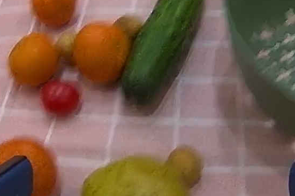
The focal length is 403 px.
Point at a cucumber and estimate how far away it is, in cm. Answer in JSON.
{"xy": [165, 32], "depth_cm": 29.8}
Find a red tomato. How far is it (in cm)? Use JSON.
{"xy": [60, 97], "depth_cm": 28.1}
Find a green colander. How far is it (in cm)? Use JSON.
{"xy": [275, 38], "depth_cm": 33.2}
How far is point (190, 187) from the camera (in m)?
0.256
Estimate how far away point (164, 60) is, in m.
0.288
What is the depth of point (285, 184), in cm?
25.4
